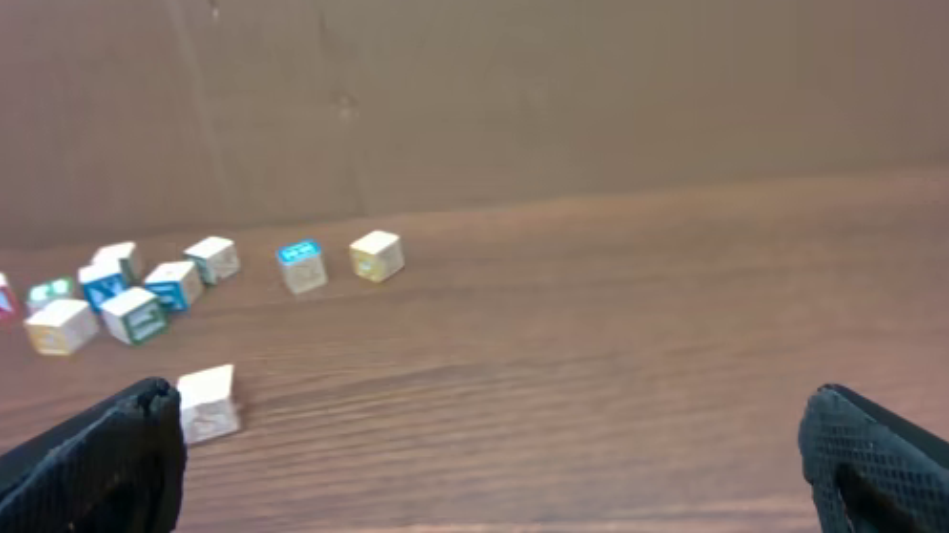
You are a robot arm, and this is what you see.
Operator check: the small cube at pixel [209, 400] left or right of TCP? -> Left.
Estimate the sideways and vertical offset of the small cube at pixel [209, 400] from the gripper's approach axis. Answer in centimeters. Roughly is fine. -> Left: 17 cm and down: 19 cm.
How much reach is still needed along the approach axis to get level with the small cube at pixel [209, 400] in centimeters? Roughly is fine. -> 20 cm.
